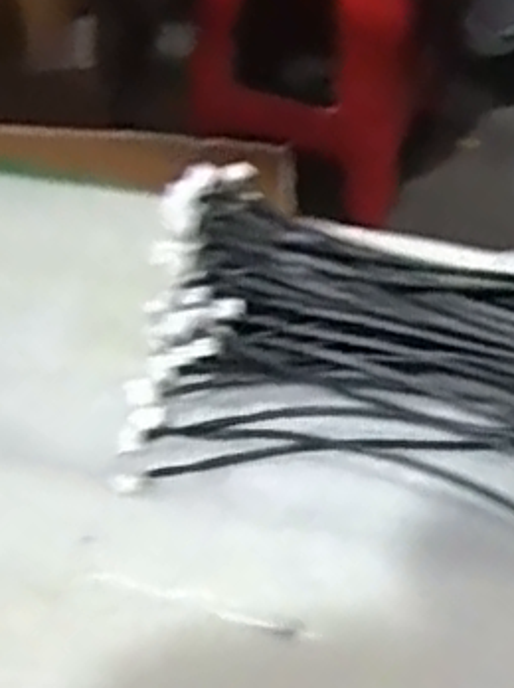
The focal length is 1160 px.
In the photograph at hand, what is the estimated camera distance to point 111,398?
1.739ft

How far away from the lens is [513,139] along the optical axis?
208.3cm

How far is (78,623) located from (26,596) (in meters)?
0.025

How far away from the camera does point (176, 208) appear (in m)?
0.554

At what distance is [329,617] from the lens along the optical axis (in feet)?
1.537

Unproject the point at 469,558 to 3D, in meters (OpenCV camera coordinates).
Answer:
(0.091, 0.091, 0.484)

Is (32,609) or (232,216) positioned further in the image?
(232,216)

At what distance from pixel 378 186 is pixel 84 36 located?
51.7 centimetres

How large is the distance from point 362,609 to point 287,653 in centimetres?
3.7

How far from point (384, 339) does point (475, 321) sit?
45 mm

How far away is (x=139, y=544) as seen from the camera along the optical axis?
48.8cm

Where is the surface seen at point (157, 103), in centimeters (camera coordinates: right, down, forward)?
(-15.7, -37.9, 187.4)

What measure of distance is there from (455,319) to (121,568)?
19.9 cm

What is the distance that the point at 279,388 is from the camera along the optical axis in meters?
0.544

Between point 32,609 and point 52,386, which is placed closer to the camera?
point 32,609

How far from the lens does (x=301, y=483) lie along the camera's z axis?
513mm

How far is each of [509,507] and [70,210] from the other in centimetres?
26.3

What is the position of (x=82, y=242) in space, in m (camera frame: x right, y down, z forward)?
(-0.086, -0.050, 0.581)

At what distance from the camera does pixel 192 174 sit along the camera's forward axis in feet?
1.855

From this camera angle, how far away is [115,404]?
1.735 feet
